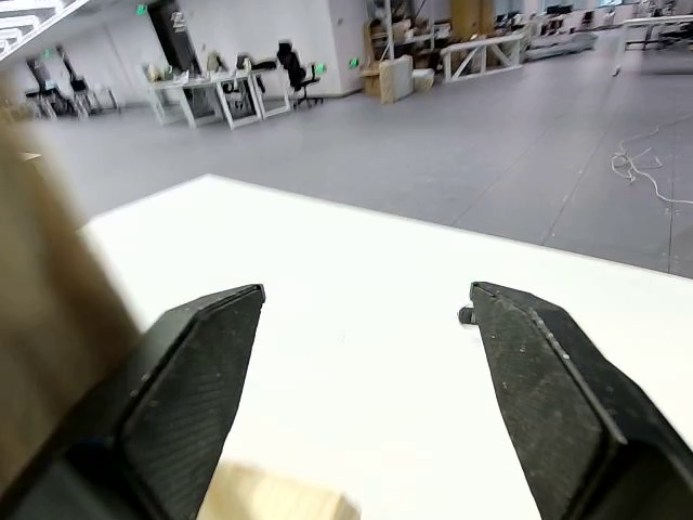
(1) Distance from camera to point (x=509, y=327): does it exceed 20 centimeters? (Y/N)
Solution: N
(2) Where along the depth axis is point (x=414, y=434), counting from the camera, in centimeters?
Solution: 21.9 centimeters
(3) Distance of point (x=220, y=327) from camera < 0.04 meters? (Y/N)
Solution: N
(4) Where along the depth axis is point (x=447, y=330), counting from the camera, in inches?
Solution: 11.4 inches
